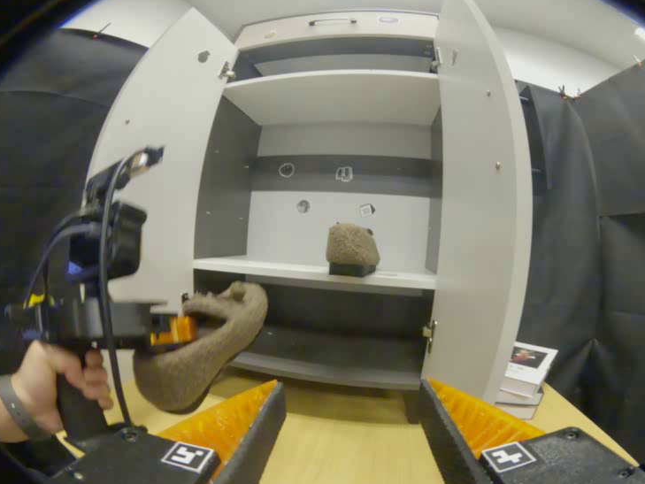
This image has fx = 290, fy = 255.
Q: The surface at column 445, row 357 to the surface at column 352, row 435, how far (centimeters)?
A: 25.5 cm
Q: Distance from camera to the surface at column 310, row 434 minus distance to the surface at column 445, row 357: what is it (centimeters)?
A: 8.3 cm
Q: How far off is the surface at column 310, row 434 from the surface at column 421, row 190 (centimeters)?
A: 65.7 cm
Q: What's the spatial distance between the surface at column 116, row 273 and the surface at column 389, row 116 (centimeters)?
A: 68.6 cm
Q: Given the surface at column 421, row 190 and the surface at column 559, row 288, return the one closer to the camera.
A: the surface at column 421, row 190
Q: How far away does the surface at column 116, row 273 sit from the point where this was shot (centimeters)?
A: 15.2 cm
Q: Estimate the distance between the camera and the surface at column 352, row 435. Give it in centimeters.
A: 38.4 cm
